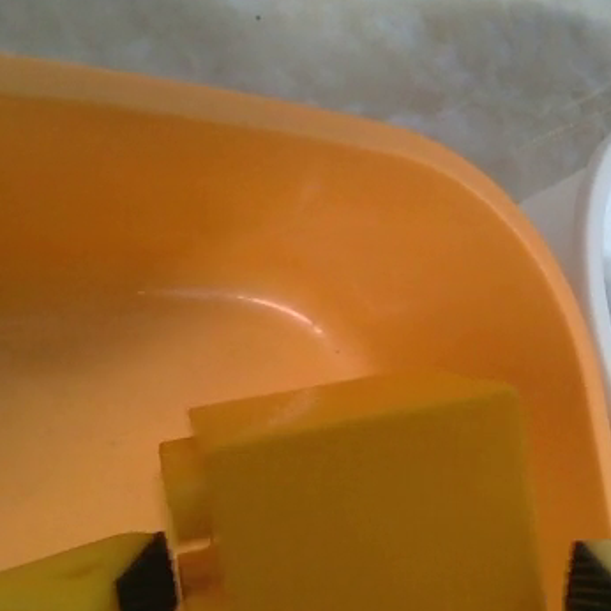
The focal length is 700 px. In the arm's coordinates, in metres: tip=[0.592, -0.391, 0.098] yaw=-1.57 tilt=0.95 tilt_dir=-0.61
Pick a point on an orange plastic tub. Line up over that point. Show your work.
Orange plastic tub: pixel (69, 255)
Where the gripper would land: (372, 572)
Error right in the picture ≈ -0.031 m
Error up in the picture ≈ 0.052 m
Picture right, in the arm's axes = (cos(yaw), sin(yaw)) = (cos(-1.57), sin(-1.57)) = (0.001, -1.000)
Picture up, in the arm's axes = (-sin(yaw), cos(yaw)) = (1.000, 0.001)
Move = error right × picture right + error up × picture up = -0.031 × (0.001, -1.000) + 0.052 × (1.000, 0.001) = (0.052, 0.031) m
New position = tip + move = (0.592, -0.391) + (0.052, 0.031) = (0.644, -0.360) m
Distance to move = √(0.052² + 0.031²) = 0.061 m
Lined up before the move (within 0.02 m)? 0.061 ≥ 0.02, so no
